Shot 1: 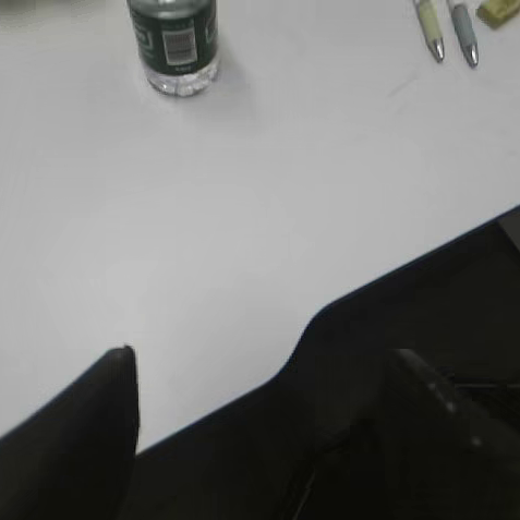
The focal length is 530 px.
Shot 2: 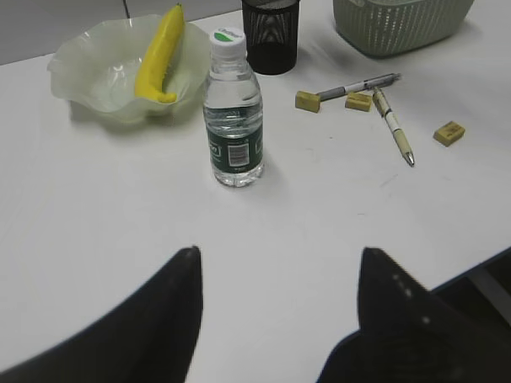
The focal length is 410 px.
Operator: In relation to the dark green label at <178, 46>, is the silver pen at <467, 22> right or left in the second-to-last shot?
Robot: Right
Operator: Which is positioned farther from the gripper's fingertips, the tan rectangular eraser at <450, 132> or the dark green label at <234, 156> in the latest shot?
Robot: The tan rectangular eraser
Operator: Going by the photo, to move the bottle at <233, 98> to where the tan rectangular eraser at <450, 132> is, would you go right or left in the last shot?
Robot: Right
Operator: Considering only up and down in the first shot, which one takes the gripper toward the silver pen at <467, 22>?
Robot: Up
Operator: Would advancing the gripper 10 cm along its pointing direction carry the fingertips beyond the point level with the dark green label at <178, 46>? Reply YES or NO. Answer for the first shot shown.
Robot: NO
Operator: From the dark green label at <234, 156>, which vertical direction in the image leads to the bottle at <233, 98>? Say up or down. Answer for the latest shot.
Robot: Up
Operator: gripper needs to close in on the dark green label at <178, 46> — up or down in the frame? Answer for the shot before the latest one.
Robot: Up
